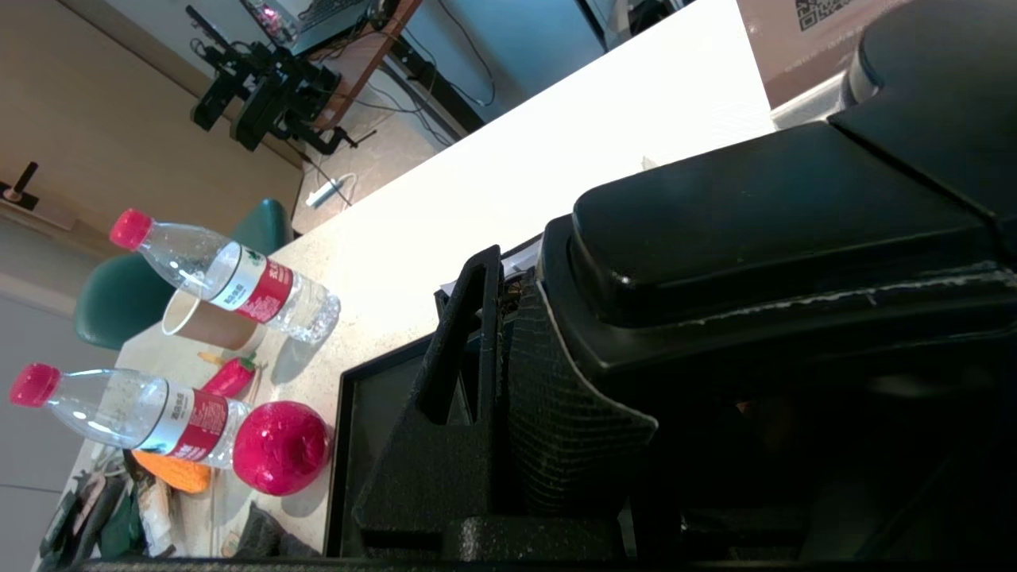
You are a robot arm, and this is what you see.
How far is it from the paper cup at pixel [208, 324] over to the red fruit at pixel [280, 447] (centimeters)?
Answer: 24.2 cm.
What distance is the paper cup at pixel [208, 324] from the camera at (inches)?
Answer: 23.0 in.
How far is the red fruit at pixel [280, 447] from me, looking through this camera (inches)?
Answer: 16.7 in.
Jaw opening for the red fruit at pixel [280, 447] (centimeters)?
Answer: 7.9 cm.
